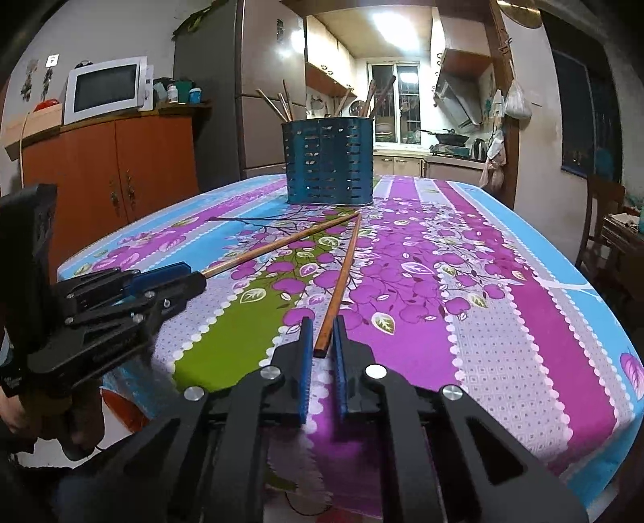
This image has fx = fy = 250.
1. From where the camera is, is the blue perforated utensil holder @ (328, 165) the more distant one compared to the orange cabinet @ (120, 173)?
no
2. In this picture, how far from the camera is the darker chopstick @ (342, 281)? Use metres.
approximately 0.17 metres
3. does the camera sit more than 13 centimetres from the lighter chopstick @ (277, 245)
yes
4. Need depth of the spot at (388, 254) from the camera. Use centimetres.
approximately 22 centimetres
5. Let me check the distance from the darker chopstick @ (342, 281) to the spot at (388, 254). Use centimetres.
approximately 7 centimetres
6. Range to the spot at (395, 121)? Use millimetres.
approximately 3111 millimetres
